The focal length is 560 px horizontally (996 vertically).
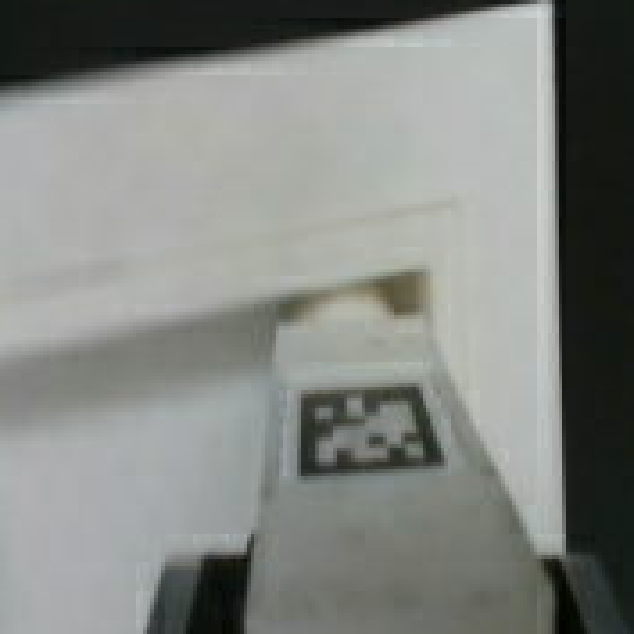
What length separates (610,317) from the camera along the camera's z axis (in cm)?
14.7

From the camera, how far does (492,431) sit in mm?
118

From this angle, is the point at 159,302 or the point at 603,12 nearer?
the point at 159,302

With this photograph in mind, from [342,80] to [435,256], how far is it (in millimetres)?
27

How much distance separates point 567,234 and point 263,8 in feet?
0.275

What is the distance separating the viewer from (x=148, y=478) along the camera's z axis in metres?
0.149

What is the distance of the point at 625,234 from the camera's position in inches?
5.67

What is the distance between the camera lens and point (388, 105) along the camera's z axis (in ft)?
0.360

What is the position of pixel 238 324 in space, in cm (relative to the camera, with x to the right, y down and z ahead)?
(-2.0, 0.1, 14.4)

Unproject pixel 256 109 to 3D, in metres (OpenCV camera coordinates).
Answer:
(-0.012, -0.023, 0.109)

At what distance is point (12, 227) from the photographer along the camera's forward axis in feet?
0.372

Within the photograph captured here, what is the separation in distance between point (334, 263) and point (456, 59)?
0.033m

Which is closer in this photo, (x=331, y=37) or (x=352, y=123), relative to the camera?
(x=352, y=123)

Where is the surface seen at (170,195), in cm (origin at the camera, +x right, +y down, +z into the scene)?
(-2.9, -1.3, 11.2)

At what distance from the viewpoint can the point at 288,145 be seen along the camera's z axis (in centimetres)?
11.0

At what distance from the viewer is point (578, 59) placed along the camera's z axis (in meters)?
0.138

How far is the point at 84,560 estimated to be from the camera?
0.151 m

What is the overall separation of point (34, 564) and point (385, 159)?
0.109m

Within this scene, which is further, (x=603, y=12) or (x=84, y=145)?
(x=603, y=12)

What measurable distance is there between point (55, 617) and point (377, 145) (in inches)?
4.37
